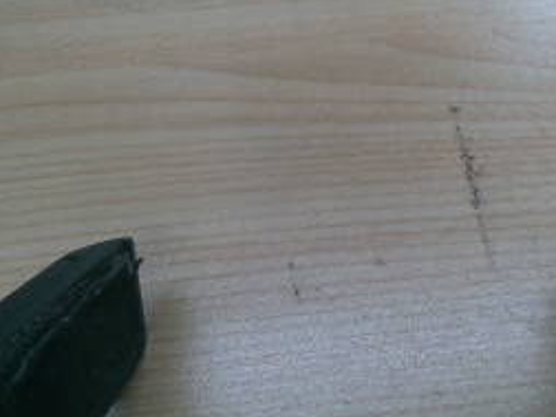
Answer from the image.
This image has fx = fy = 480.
**Question:** Guess how far the surface at x=418, y=334 is from the lens.
**Answer:** 95 mm

**Question:** What's the camera's distance to the surface at x=212, y=186?
**Answer:** 117 mm

**Question:** Which is closest to the camera between the surface at x=197, y=162 and the surface at x=362, y=292?
**Answer:** the surface at x=362, y=292

**Question:** How much distance separates the camera from the surface at x=471, y=338?
**Answer:** 93 mm

**Question:** Work out how far the surface at x=95, y=36 is from the camera's viewpoint.
**Answer:** 145 mm

**Question:** Tell me the distance from the viewpoint to the surface at x=38, y=226.
**Answer:** 116 mm

